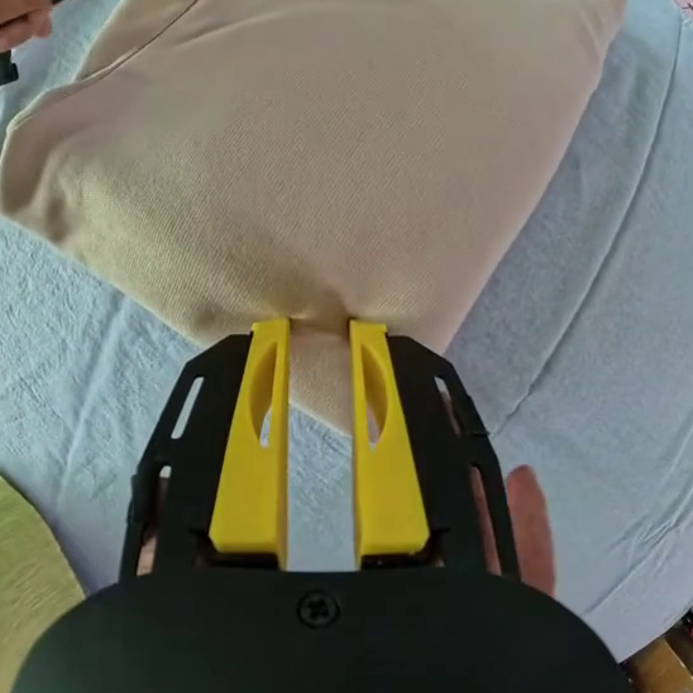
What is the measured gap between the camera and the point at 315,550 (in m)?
0.24

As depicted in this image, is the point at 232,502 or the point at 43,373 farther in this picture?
the point at 43,373

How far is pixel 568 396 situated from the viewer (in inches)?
8.52

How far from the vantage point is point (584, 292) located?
205mm

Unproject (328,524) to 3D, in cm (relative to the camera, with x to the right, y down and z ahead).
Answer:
(-1.2, 12.6, 23.1)

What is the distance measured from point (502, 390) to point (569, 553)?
0.596ft

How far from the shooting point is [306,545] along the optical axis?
234 mm

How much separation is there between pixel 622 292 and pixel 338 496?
24.6cm

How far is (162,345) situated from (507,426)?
9.18 inches

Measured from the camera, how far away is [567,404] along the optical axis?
0.22 m

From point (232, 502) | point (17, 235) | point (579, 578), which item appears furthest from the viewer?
point (579, 578)

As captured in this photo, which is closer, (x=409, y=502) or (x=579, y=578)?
(x=409, y=502)

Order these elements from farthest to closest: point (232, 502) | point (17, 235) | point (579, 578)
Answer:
point (579, 578), point (17, 235), point (232, 502)

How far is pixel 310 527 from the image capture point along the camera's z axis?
9.11 inches

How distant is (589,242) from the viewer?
19.9 centimetres

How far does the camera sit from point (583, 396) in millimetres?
217

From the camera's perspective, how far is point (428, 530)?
6.3cm

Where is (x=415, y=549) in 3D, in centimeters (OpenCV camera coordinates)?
(1.4, 3.9, 6.1)

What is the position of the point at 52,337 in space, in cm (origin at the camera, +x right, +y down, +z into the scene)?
(-21.9, -0.7, 20.5)

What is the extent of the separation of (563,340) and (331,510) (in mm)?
194

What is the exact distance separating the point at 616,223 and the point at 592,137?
6.3 centimetres

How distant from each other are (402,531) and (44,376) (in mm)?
286
